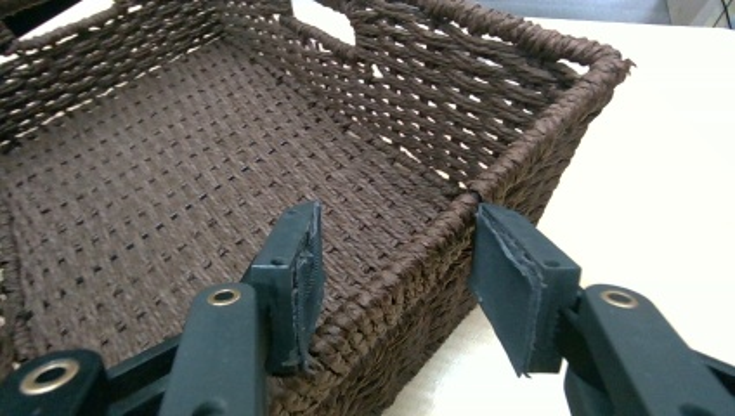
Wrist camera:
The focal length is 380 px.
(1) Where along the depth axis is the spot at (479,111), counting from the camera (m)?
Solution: It's about 0.215 metres away.
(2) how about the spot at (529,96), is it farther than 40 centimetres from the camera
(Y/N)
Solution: N.
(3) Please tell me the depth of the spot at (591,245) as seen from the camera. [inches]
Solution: Estimated at 8.8 inches.
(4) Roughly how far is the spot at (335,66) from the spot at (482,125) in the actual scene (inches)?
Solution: Around 5.3 inches, point to point.
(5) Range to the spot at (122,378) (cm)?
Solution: The camera is 6.3 centimetres from the spot at (122,378).
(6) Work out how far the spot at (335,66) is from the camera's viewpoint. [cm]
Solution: The spot at (335,66) sits about 29.2 centimetres away.
